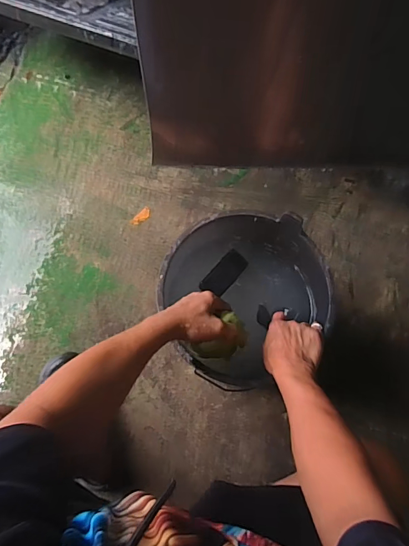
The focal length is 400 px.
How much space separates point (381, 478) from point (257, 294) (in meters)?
0.372

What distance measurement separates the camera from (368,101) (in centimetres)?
103.5

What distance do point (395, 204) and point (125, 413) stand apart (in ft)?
2.854

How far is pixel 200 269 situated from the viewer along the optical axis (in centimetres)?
76.6

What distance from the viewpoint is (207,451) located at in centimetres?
85.9

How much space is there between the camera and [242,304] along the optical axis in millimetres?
778

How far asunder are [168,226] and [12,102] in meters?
0.597

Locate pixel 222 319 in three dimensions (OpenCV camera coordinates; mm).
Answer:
(29, 71, 607)

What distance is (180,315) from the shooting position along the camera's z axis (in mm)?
561

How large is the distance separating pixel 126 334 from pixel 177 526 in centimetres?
25.2

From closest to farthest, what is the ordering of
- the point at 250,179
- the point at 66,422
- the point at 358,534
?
the point at 358,534 → the point at 66,422 → the point at 250,179

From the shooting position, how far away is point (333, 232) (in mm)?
1021

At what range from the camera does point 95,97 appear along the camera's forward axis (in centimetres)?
114.0

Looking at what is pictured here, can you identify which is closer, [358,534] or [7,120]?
[358,534]

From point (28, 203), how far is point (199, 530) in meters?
0.949

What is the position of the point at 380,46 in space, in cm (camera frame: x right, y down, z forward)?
(44.7, -57.2, 97.9)

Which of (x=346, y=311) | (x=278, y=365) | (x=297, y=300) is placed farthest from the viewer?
(x=346, y=311)

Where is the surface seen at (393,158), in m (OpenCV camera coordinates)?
(0.518, -0.313, 1.056)

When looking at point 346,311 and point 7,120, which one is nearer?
point 346,311

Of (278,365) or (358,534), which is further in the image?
(278,365)

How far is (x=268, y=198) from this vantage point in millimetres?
1029

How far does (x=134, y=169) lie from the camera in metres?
1.074

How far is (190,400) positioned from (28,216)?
616 mm
